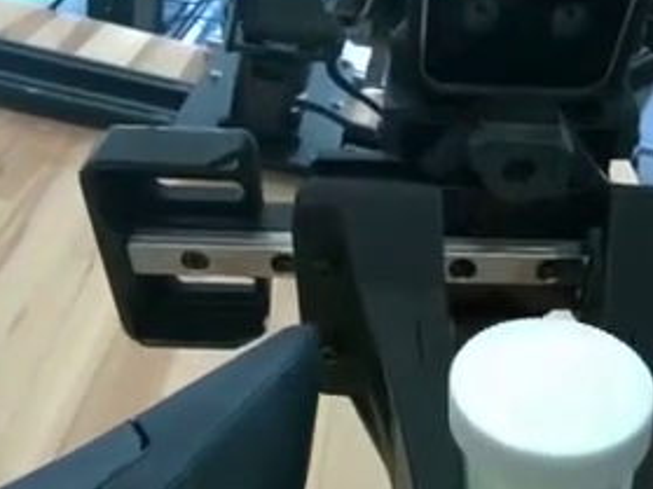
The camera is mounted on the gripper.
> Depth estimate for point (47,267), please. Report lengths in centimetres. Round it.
48 centimetres
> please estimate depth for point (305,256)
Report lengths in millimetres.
163 millimetres
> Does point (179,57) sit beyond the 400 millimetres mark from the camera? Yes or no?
yes
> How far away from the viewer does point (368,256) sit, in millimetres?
149 millimetres
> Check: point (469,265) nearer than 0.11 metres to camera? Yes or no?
no
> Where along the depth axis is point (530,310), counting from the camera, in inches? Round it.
7 inches
